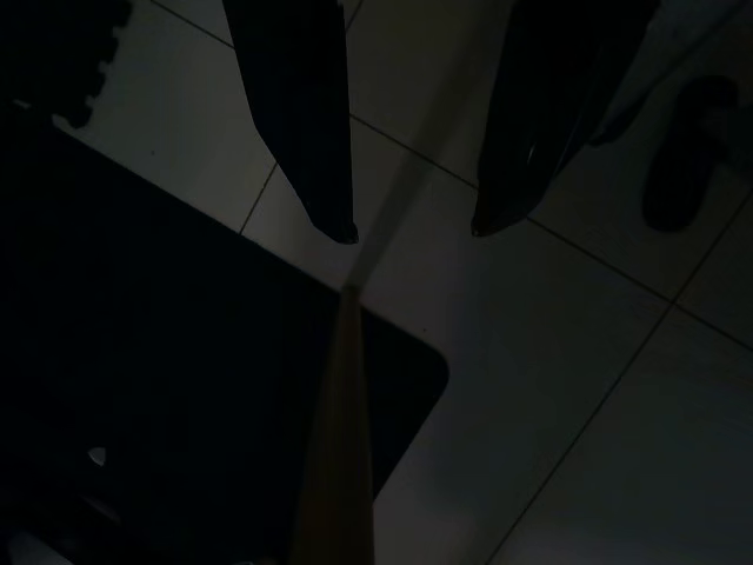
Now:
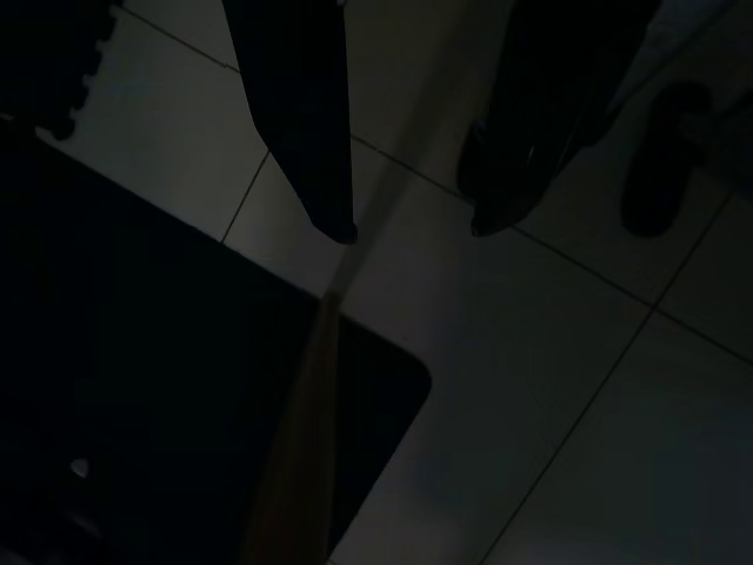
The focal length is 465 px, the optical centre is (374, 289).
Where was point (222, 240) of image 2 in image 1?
[241, 231]
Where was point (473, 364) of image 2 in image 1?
[490, 357]
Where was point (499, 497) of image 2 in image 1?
[513, 487]
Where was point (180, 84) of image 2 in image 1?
[198, 72]
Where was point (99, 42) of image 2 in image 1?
[116, 29]
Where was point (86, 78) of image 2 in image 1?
[102, 64]
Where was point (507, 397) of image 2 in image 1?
[523, 389]
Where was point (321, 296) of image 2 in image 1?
[340, 288]
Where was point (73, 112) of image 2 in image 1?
[90, 100]
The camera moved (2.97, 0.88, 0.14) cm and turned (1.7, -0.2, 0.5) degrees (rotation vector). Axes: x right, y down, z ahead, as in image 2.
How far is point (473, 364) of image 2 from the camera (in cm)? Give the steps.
In image 1: (490, 357)
Lens distortion: small
With the camera's turn undone = (490, 357) rotated by (-1.7, 0.2, -0.5) degrees = (493, 370)
Disparity in x = 493 − 473 = 20 px
Pixels from centre = 493 − 374 = 119 px
Depth = (focal length × move right − pixels from centre × move ahead) / disparity = (465 × 2.97 − 119 × 0.14) / 20 = (1381.05 − 16.66) / 20 = 1364.39 / 20 = 68.2 cm
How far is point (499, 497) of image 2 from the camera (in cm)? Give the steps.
In image 1: (513, 487)
Lens distortion: small
With the camera's turn undone = (513, 487) rotated by (-1.7, 0.2, -0.5) degrees = (518, 502)
Disparity in x = 518 − 499 = 19 px
Pixels from centre = 518 − 374 = 144 px
Depth = (focal length × move right − pixels from centre × move ahead) / disparity = (465 × 2.97 − 144 × 0.14) / 19 = (1381.05 − 20.16) / 19 = 1360.89 / 19 = 71.6 cm
